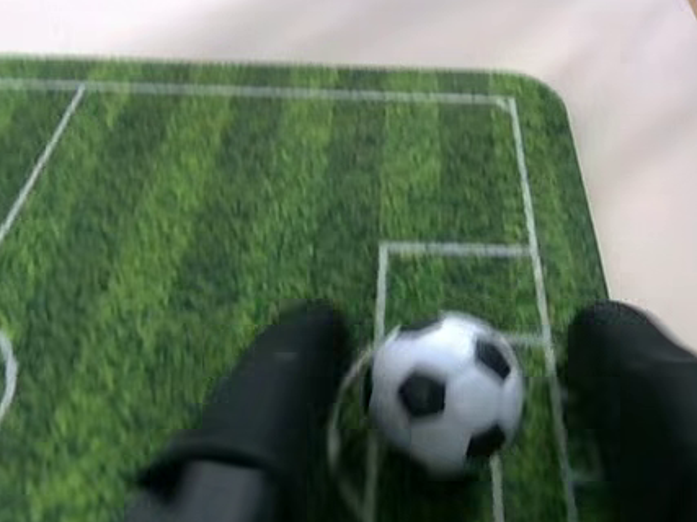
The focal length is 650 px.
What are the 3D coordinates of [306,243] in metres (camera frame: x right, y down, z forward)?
(-0.008, -0.003, 0.128)

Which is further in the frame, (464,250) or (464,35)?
(464,35)

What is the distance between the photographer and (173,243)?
13.0cm

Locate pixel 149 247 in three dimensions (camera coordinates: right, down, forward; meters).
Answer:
(-0.039, -0.003, 0.130)

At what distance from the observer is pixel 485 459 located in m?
0.087

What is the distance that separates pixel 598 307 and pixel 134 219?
9.2 centimetres

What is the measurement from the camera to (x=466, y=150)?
14.4 cm

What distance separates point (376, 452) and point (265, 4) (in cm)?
15.1

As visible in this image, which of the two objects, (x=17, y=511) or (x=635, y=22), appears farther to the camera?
(x=635, y=22)

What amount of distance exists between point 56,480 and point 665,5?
0.197 meters

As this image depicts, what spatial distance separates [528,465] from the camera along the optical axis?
9.2 cm

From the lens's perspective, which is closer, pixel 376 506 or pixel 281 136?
pixel 376 506

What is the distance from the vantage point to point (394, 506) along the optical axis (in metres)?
0.092

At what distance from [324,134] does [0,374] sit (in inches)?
3.19

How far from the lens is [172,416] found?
104mm

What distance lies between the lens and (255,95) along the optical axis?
0.163 metres

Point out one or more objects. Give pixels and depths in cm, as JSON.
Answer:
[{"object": "soccer ball", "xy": [446, 393], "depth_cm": 8.6}]

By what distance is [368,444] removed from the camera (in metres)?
0.097
